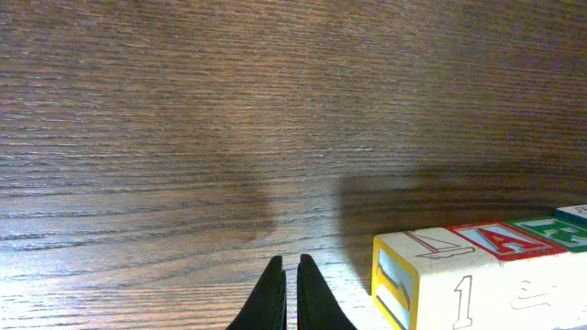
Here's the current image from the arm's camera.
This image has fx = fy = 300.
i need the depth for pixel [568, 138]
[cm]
13.3 cm

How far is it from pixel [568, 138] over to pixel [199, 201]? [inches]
6.3 in

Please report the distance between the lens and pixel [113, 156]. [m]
0.094 m

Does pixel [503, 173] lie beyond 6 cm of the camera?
yes

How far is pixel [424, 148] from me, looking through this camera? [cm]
11.8 cm

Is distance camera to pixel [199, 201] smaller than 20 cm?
yes

